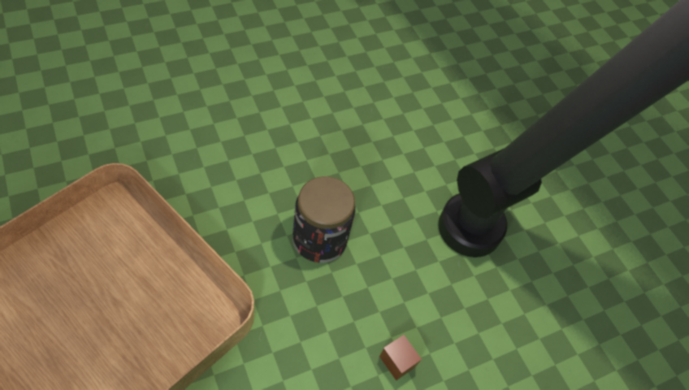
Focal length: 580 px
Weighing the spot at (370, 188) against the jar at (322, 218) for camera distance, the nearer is the jar at (322, 218).
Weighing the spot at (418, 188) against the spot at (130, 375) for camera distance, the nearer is the spot at (130, 375).
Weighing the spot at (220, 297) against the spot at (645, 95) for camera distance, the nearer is the spot at (645, 95).
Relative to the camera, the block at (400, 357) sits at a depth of 28 inches.
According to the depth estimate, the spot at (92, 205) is 32 inches from the camera.
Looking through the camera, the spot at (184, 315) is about 29 inches away.
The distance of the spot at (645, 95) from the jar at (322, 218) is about 15 inches.
